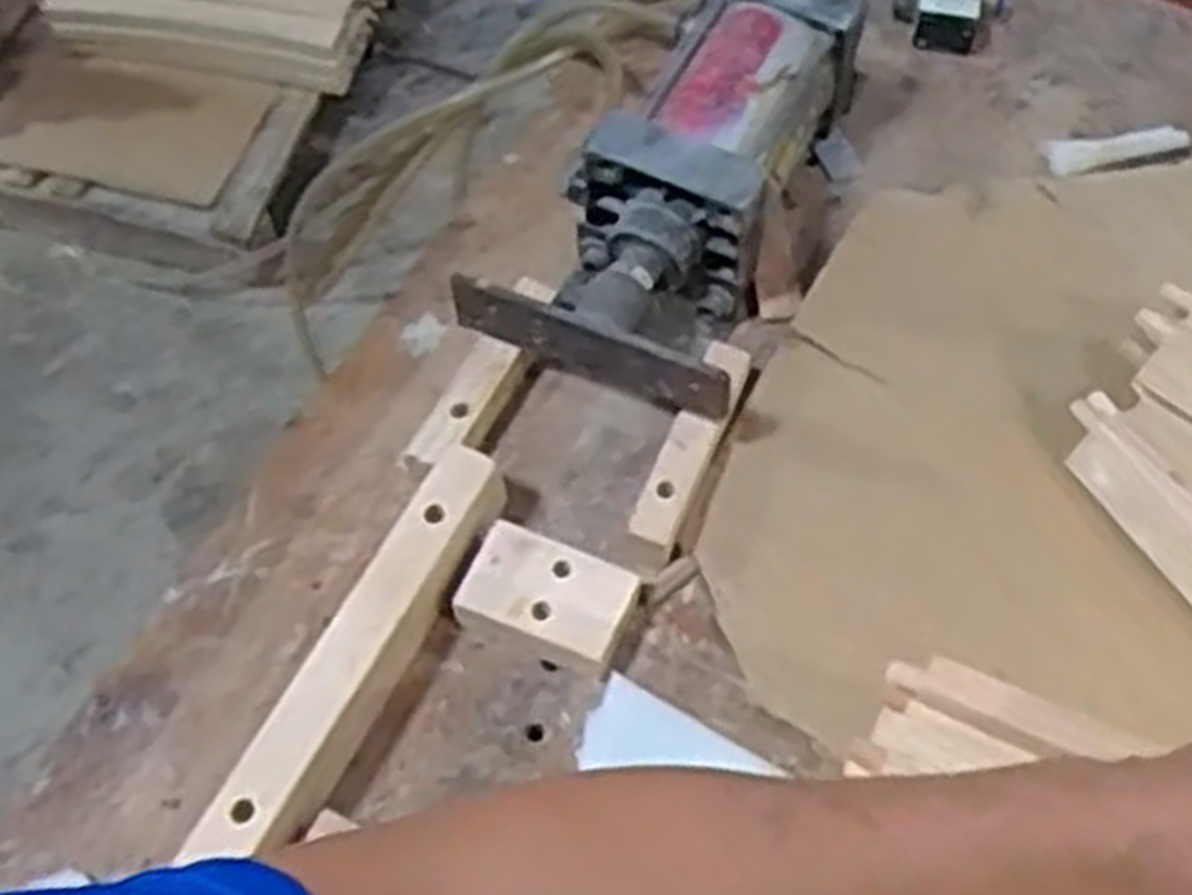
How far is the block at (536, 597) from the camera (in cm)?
65.5
